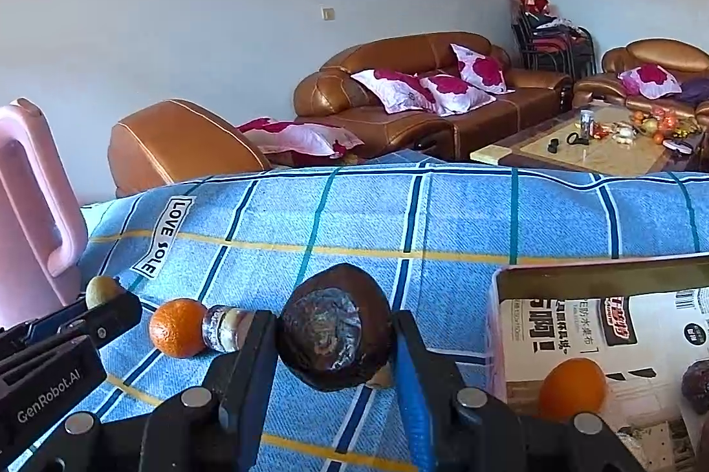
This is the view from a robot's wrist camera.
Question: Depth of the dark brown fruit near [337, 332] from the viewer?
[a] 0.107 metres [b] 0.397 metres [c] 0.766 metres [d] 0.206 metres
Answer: [a] 0.107 metres

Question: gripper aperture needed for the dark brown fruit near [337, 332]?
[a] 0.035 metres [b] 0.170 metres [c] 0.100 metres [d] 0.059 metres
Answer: [a] 0.035 metres

